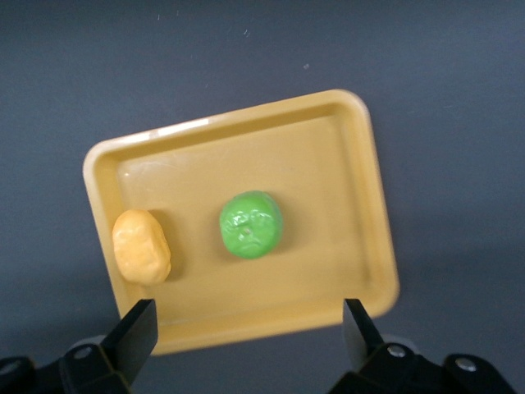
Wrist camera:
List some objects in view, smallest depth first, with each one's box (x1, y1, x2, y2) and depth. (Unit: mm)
green apple: [220, 190, 283, 259], 330 mm
yellow potato: [112, 209, 171, 286], 344 mm
yellow tray: [84, 90, 399, 354], 384 mm

